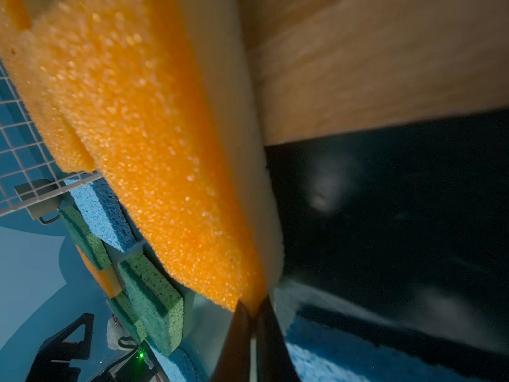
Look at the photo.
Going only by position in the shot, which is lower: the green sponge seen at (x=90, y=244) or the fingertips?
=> The fingertips are lower in the shot.
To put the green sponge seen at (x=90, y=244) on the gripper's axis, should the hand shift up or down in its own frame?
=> For pointing at the green sponge seen at (x=90, y=244), the required vertical shift in the tool frame is down.
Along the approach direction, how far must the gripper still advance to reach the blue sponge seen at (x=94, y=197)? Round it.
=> The blue sponge seen at (x=94, y=197) is 4 inches ahead.
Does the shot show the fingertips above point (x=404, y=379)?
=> Yes.
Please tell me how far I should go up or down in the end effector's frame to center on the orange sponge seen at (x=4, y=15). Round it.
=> The gripper's vertical error to the orange sponge seen at (x=4, y=15), expressed in its own frame, is 4 inches up.
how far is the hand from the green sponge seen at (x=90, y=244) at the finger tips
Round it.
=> 13 inches in a straight line.
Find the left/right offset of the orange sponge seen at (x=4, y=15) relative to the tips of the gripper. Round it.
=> Should be 4 inches to the left.
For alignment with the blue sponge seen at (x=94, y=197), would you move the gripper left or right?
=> Left, no doubt.
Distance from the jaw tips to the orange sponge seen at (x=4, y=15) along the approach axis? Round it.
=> Looks like 2 inches.
